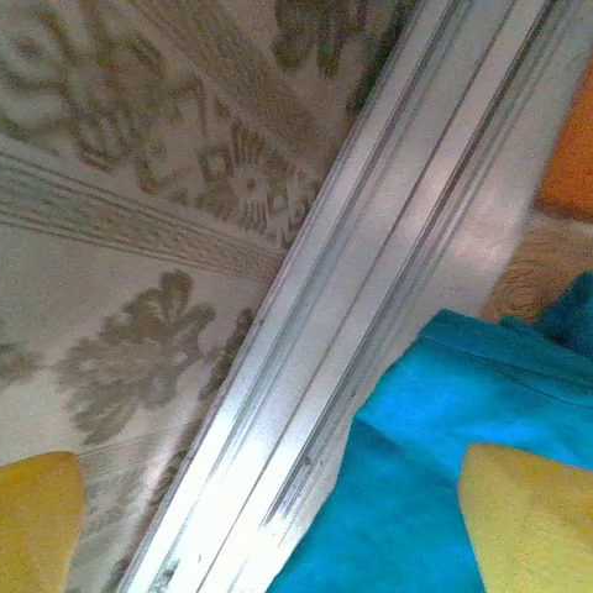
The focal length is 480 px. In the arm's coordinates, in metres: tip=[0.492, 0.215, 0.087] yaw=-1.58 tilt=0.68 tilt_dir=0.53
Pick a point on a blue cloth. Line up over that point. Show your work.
Blue cloth: pixel (442, 421)
Spot straight below the gripper: (336, 433)
Offset right in the picture ≈ 0.029 m
Offset up in the picture ≈ 0.005 m
Picture right, in the arm's axes = (cos(yaw), sin(yaw)) = (cos(-1.58), sin(-1.58)) = (-0.009, -1.000)
Picture up, in the arm's axes = (-sin(yaw), cos(yaw)) = (1.000, -0.009)
Move = offset right · picture right + offset up · picture up = 0.029 · (-0.009, -1.000) + 0.005 · (1.000, -0.009) = (0.005, -0.029) m
New position = tip + move = (0.492, 0.215) + (0.005, -0.029) = (0.497, 0.186) m
Distance to move = √(0.005² + (-0.029)²) = 0.029 m
Already lined up (within 0.02 m)? 0.029 ≥ 0.02, so no
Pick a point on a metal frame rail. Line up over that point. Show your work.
Metal frame rail: pixel (381, 284)
Spot straight below the gripper: (336, 433)
Offset right in the picture ≈ 0.012 m
Offset up in the picture ≈ 0.045 m
Picture right, in the arm's axes = (cos(yaw), sin(yaw)) = (cos(-1.58), sin(-1.58)) = (-0.009, -1.000)
Picture up, in the arm's axes = (-sin(yaw), cos(yaw)) = (1.000, -0.009)
Move = offset right · picture right + offset up · picture up = 0.012 · (-0.009, -1.000) + 0.045 · (1.000, -0.009) = (0.045, -0.012) m
New position = tip + move = (0.492, 0.215) + (0.045, -0.012) = (0.537, 0.203) m
Distance to move = √(0.045² + (-0.012)²) = 0.047 m
Already lined up (within 0.02 m)? 0.047 ≥ 0.02, so no
